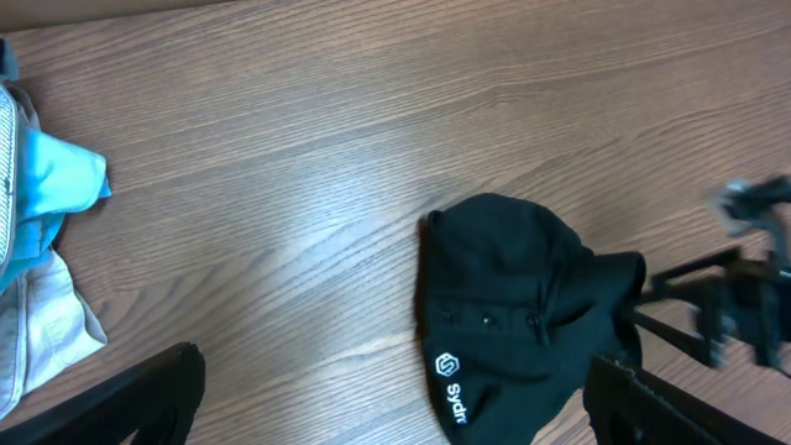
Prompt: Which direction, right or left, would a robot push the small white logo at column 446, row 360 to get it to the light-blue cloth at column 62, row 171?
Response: left

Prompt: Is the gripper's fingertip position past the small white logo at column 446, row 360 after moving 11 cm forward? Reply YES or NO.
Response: NO.

